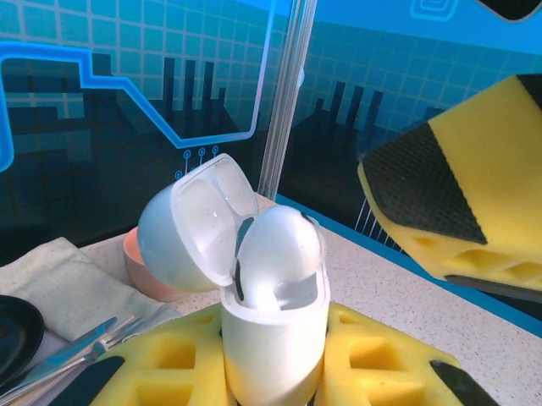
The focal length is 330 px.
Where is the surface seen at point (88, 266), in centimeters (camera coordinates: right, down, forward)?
(-24.2, 8.5, 43.4)

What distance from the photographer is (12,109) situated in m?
0.390

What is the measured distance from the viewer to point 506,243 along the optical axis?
0.201ft

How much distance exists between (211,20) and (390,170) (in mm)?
592

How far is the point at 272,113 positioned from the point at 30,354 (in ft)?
2.090

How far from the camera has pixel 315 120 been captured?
29.93 inches

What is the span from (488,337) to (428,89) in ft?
1.423

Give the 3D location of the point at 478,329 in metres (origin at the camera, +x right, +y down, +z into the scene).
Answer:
(0.330, 0.202, 0.518)

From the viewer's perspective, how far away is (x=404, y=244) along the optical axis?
0.222 ft

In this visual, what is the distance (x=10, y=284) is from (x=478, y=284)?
0.494m

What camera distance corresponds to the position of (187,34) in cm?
53.3

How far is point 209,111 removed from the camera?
636 millimetres

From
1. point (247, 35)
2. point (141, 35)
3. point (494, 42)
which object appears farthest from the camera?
point (247, 35)

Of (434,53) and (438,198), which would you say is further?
(434,53)

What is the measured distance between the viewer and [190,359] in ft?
0.218

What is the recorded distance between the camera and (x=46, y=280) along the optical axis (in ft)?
1.342

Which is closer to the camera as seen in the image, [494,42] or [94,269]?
[94,269]

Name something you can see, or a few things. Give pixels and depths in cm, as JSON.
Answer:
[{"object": "rounded white earbud", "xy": [279, 249], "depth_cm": 5.9}, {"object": "glossy white charging case", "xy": [273, 338], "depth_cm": 5.4}]
